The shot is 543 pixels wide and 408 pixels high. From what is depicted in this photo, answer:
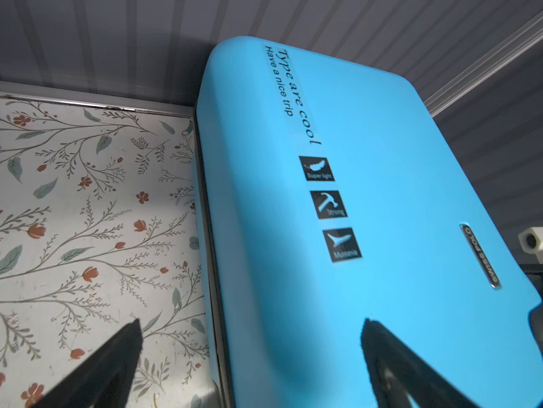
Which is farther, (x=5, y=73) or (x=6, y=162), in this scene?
(x=5, y=73)

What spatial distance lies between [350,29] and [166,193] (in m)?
0.405

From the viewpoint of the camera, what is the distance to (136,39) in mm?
309

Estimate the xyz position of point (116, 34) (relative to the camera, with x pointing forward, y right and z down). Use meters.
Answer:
(0.294, -0.214, -0.217)

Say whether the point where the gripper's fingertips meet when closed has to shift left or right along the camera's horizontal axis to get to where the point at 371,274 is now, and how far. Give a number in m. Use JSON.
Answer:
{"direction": "right", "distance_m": 0.075}

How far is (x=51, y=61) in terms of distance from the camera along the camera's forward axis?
29.4 cm

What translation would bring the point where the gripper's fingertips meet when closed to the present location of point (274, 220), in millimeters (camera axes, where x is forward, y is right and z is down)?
(59, 11, -41)

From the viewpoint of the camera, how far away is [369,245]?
0.547ft

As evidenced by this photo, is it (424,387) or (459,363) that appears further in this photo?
(459,363)

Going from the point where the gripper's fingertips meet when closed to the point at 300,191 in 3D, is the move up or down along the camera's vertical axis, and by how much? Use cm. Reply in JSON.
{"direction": "up", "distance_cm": 5.9}

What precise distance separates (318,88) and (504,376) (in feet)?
0.803

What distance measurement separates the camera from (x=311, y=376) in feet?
0.428

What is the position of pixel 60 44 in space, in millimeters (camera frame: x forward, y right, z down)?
(282, -284, -201)

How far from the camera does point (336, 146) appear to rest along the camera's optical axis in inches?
7.63

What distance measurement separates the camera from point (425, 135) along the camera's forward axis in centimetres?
26.4

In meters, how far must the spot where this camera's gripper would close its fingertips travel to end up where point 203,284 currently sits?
0.204

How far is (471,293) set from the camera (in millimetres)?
191

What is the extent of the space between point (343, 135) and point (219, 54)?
13.1 cm

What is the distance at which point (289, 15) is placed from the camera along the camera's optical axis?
1.161ft

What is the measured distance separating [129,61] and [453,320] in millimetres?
471

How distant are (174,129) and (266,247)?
316 millimetres

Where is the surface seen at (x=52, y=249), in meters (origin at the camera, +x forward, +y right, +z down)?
(0.236, -0.250, 0.048)

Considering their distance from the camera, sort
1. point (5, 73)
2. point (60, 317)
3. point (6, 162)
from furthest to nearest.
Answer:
point (5, 73) → point (6, 162) → point (60, 317)

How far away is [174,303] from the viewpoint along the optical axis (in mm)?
279

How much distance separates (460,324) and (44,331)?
0.366m

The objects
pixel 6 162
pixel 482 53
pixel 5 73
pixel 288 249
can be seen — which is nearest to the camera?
pixel 288 249

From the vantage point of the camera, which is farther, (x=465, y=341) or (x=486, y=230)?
(x=486, y=230)
